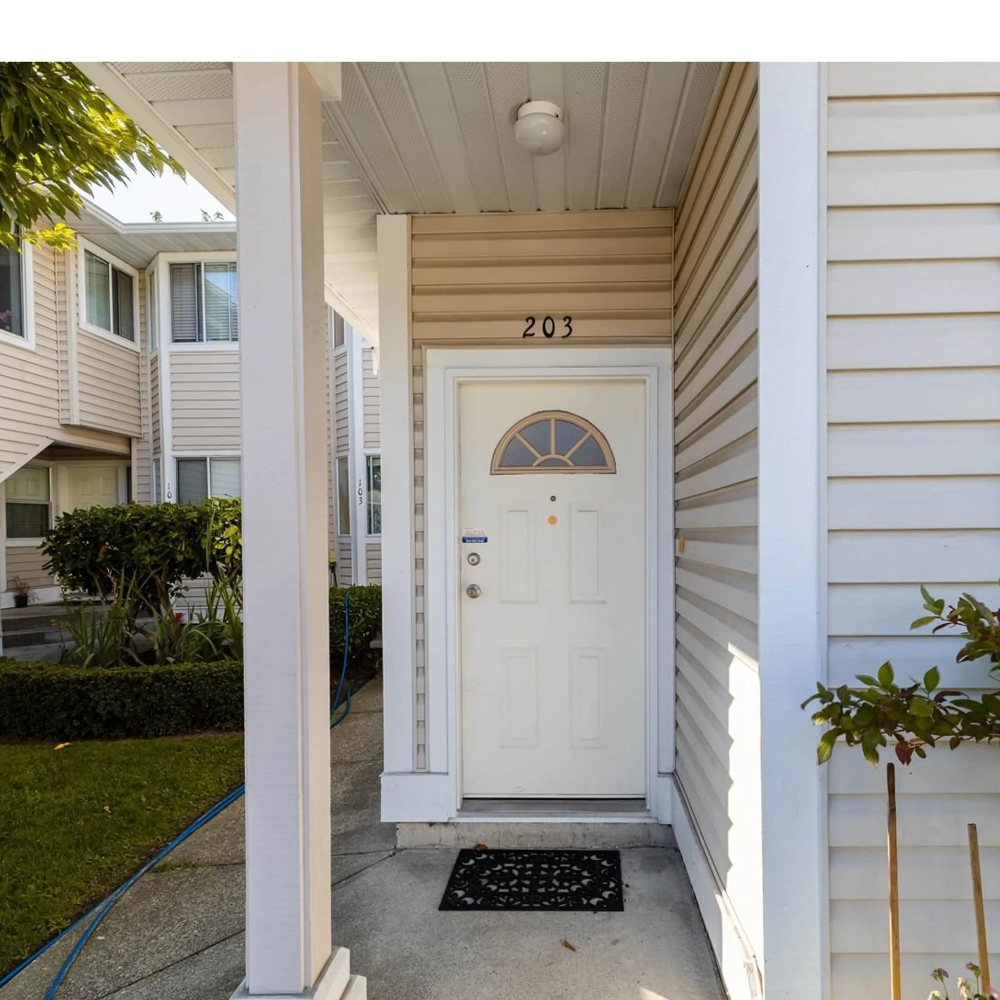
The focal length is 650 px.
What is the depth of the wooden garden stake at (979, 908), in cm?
132.6
